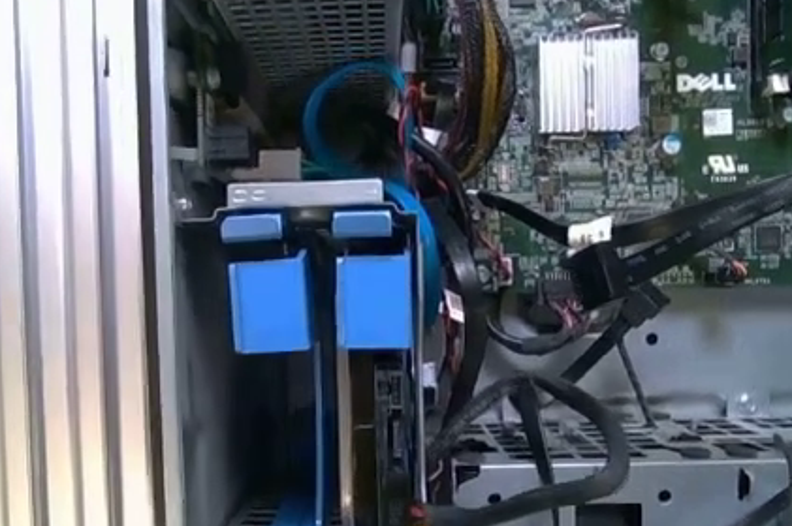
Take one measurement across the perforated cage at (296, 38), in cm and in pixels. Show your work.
Physical size ≈ 4.9 cm
Edge pixels: (241, 41), (397, 34)
Size in the image = sqrt((397 - 241)^2 + (41 - 34)^2) = 156 px
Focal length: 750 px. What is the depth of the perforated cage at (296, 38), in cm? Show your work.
Distance = focal length * physical size / size in the image = 750 * 4.9 / 156 = 23.6 cm
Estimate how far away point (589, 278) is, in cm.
17.2
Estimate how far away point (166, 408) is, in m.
0.202
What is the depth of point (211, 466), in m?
0.252
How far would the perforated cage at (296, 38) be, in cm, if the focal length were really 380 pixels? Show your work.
Distance = focal length * physical size / size in the image = 380 * 4.9 / 156 = 11.9 cm
